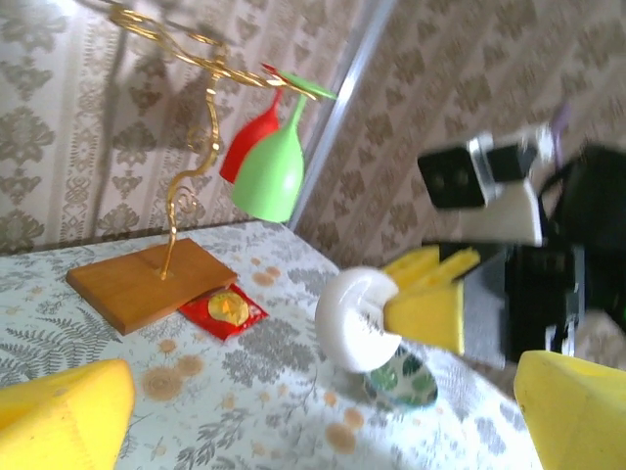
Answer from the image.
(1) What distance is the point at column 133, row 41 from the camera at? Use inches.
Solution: Roughly 19.2 in
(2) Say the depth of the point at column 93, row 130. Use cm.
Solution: Roughly 50.9 cm
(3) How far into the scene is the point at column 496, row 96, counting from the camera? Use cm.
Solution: Roughly 68.1 cm
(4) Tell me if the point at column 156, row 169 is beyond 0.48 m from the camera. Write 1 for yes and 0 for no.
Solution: 1
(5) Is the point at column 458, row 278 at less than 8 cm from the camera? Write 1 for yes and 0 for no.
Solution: 0
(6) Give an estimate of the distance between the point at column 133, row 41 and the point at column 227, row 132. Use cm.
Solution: Roughly 22.3 cm
